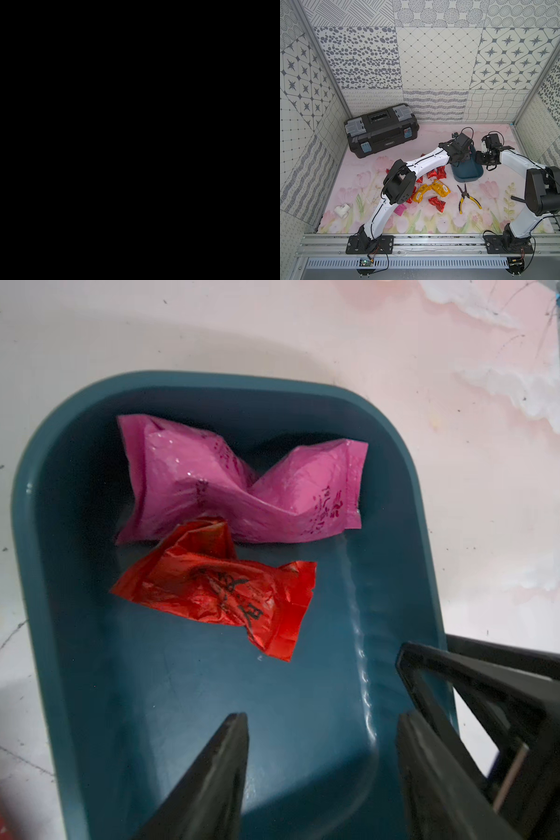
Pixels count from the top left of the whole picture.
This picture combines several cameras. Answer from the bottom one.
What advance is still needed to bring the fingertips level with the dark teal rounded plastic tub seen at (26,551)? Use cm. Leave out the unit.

2.3

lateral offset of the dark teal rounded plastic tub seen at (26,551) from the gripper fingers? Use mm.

left by 90

